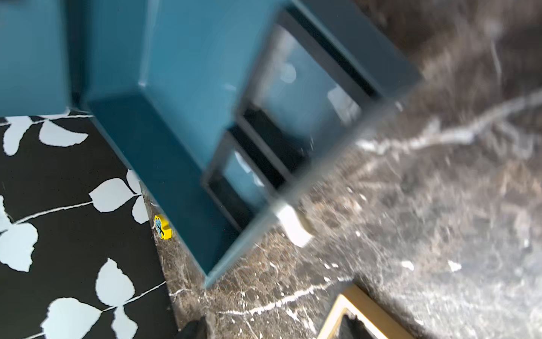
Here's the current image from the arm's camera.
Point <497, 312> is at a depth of 14.6 centimeters.
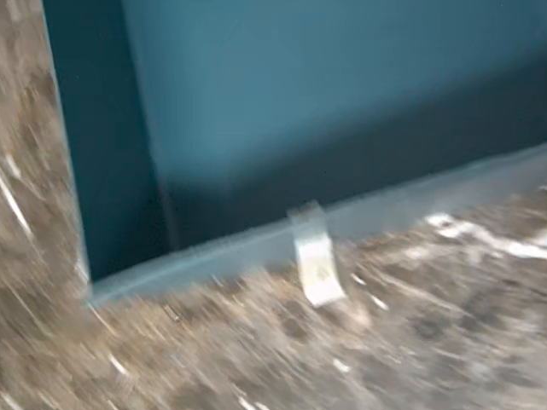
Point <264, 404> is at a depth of 25.5 centimeters.
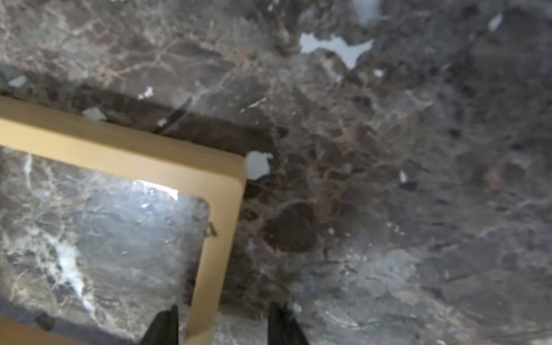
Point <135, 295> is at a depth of 10.5 centimeters.
